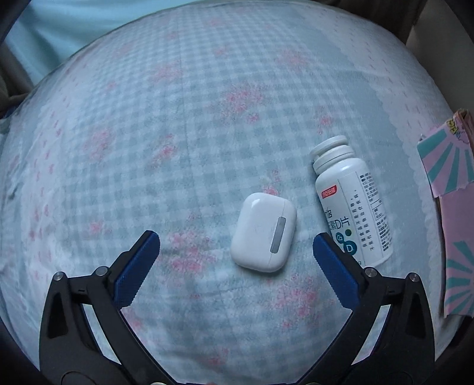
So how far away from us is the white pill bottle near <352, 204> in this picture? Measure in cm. 11.2 cm
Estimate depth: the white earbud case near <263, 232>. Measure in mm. 132 mm
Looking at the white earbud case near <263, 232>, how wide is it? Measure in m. 0.045 m
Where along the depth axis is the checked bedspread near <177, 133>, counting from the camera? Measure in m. 0.168 m
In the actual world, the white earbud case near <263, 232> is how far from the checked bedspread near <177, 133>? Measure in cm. 12.1 cm
